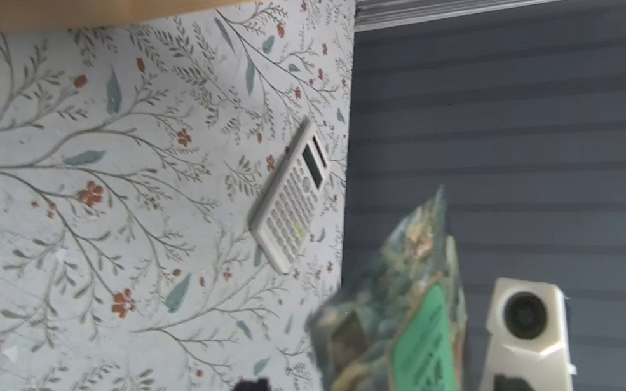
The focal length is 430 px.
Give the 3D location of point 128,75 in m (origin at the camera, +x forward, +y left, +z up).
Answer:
(0.324, 0.130, 0.082)

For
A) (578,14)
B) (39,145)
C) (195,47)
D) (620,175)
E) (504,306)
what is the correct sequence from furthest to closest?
(578,14) > (620,175) > (195,47) > (39,145) > (504,306)

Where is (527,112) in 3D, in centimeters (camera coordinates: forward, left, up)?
(61.0, -33.1, 11.9)

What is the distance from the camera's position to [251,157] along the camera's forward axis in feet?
1.486

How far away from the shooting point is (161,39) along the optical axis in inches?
13.81

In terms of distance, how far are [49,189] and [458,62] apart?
0.591 meters

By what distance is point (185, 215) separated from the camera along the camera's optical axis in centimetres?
37.6

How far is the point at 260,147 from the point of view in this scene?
0.467 m

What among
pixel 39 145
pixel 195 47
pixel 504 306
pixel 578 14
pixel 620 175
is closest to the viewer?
pixel 504 306

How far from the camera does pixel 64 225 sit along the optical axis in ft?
0.947

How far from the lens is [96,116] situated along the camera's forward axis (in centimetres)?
30.5

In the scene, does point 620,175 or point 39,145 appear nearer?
point 39,145

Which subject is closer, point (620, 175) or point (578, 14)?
point (620, 175)

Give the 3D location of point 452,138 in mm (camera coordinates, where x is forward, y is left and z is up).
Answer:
(661, -227, 87)

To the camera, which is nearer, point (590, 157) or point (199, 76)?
point (199, 76)

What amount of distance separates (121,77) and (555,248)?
562 millimetres

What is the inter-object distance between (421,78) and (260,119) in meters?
0.350

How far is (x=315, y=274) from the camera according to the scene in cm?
57.2

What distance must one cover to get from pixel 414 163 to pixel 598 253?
293mm

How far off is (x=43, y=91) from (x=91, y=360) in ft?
0.525

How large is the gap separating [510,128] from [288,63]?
354mm

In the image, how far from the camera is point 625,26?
558mm

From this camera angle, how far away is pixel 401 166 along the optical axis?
27.34 inches
